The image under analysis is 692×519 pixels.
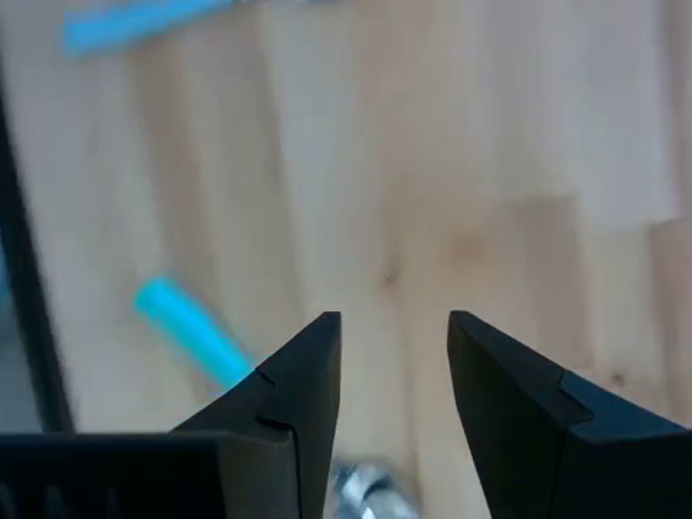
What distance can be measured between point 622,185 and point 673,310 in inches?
2.55

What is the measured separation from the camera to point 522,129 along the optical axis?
0.215 meters

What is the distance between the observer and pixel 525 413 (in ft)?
0.227

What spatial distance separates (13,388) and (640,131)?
0.346 m

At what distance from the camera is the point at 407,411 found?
0.236 m

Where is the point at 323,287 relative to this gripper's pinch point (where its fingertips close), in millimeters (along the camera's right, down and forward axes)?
(-25, -5, 126)

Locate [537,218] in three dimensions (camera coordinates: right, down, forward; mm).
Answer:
(90, -19, 218)

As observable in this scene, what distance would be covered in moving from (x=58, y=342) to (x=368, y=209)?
7.11 inches

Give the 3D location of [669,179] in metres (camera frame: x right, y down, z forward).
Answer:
(0.149, -0.037, 0.209)

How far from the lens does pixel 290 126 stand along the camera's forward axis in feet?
0.747

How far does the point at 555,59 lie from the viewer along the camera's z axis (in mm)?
210

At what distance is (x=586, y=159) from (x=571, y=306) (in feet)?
0.227

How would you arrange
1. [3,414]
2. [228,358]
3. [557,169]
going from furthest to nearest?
[3,414] > [228,358] > [557,169]

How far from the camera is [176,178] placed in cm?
23.8

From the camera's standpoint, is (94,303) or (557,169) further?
(94,303)

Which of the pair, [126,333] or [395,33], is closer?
[395,33]

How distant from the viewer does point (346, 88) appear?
0.730ft

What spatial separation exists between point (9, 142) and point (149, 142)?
0.250 feet

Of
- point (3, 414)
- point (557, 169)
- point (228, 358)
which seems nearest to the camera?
point (557, 169)

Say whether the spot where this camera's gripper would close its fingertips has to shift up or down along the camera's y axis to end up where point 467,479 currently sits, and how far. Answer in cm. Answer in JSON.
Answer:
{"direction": "down", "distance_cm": 9.3}

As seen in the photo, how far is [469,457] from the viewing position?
0.770ft

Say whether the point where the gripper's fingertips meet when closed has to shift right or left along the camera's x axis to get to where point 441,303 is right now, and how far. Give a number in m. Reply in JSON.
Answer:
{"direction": "right", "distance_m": 0.032}

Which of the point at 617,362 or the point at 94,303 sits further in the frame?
the point at 94,303

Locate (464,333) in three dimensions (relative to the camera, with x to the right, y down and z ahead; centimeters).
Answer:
(2.4, 1.5, 9.3)

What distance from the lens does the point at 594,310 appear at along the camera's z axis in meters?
0.219

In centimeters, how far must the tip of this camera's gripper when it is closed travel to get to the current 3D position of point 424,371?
13.2

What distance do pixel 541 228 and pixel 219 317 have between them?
0.164m
